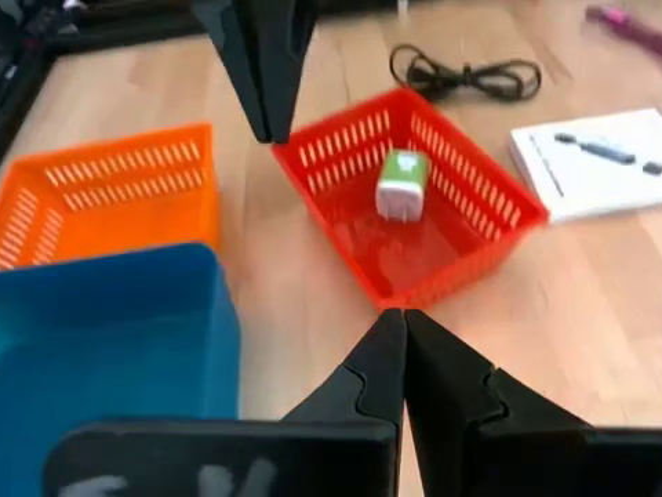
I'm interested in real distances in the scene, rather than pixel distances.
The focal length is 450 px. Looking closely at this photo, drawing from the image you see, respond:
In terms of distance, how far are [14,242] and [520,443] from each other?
1.191 ft

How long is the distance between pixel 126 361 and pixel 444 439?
26.9 centimetres

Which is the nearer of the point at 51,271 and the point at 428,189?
the point at 51,271

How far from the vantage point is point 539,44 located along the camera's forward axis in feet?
1.439

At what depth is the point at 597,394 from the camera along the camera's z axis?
0.237 m

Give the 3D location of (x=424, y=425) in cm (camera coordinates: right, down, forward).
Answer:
(1.7, 3.2, 8.0)

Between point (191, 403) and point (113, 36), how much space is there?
471 millimetres

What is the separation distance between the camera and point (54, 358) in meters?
0.295

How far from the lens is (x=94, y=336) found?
0.302 meters

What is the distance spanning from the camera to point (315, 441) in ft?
0.115

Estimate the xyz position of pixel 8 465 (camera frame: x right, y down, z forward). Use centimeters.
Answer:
(-18.2, 12.3, 25.7)

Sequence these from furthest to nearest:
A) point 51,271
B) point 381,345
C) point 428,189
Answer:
1. point 428,189
2. point 51,271
3. point 381,345

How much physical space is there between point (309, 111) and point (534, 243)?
238 millimetres

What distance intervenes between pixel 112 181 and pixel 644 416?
391 millimetres

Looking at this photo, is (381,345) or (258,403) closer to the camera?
(381,345)

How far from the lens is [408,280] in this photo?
0.295m

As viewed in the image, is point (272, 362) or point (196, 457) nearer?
point (196, 457)

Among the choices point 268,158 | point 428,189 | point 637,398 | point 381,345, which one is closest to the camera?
point 381,345

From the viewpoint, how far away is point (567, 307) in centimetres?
26.9

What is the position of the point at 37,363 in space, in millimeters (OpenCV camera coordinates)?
(-190, 75, 294)

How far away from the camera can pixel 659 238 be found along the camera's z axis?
0.289 meters

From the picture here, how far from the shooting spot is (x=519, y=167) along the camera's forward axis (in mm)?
340

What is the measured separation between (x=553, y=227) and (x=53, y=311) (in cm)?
33.8
